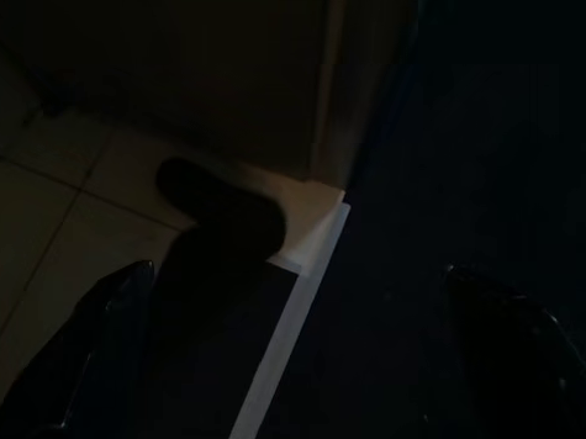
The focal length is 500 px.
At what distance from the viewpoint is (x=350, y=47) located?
0.24 metres

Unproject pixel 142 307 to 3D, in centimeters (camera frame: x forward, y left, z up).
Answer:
(10.2, 3.1, -1.8)

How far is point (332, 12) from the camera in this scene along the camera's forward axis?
0.22 metres

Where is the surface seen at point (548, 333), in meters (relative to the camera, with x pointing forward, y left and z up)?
(0.079, -0.039, -0.017)

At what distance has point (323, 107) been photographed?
30.3 cm

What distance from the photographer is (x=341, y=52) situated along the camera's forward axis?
0.813 ft

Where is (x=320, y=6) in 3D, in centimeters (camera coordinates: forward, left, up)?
(22.0, -1.2, 9.5)

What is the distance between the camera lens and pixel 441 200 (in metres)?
0.45

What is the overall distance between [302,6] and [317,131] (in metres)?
0.12

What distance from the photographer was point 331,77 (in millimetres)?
270

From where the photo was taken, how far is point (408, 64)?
48.4 centimetres

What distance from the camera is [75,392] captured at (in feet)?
0.23

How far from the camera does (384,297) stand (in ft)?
1.44
